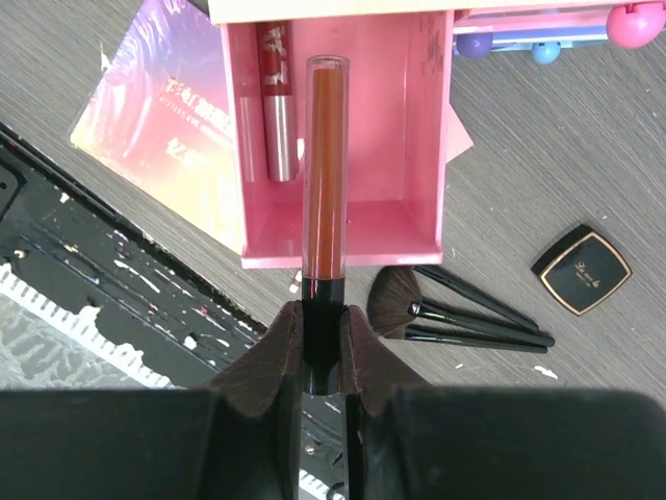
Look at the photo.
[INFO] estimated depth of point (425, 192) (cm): 18
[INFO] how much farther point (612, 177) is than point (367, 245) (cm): 22
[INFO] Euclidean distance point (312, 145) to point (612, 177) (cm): 37
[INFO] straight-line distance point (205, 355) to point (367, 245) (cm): 33
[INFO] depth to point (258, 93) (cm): 20
